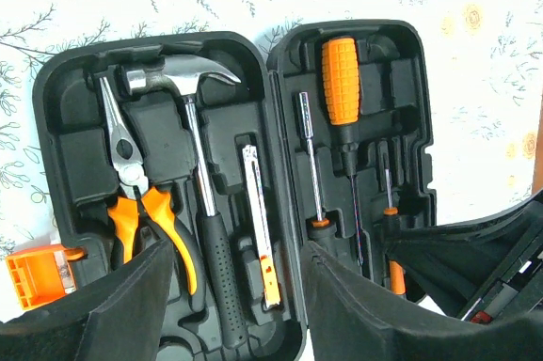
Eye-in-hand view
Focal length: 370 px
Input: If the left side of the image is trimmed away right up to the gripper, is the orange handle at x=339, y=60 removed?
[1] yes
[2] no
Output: 2
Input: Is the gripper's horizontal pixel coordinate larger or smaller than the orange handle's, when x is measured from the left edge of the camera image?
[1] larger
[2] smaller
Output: 2
